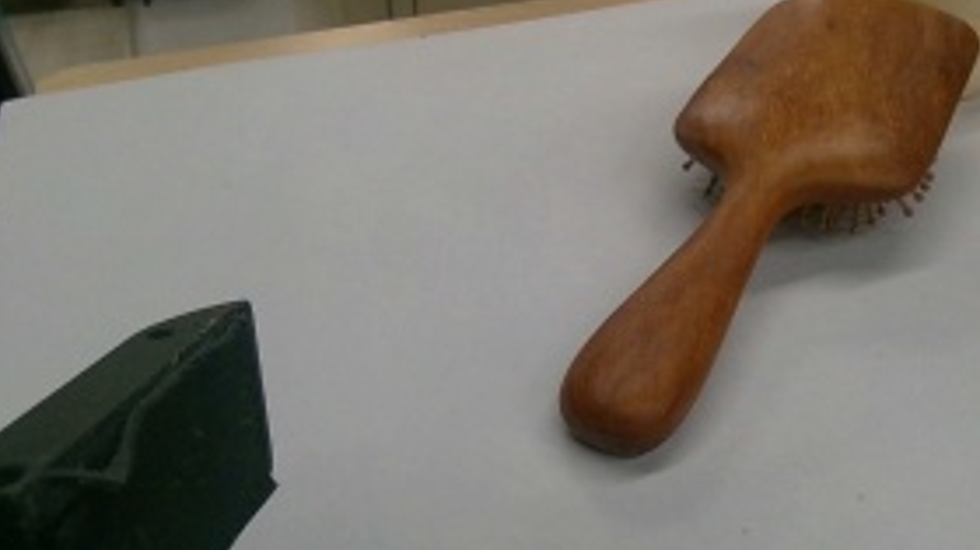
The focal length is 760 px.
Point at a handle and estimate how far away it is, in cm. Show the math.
Pixel: (638, 369)
Endpoints: (639, 288), (714, 356)
Apparent size = sqrt((714 - 639)^2 + (356 - 288)^2) = 101 px
Physical size ≈ 2.6 cm
Distance = focal length * physical size / apparent size = 760 * 2.6 / 101 = 19.6 cm
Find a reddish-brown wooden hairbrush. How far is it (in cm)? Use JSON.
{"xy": [813, 120], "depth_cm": 24.2}
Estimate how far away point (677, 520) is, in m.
0.169
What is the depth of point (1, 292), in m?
0.233
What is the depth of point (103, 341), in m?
0.214
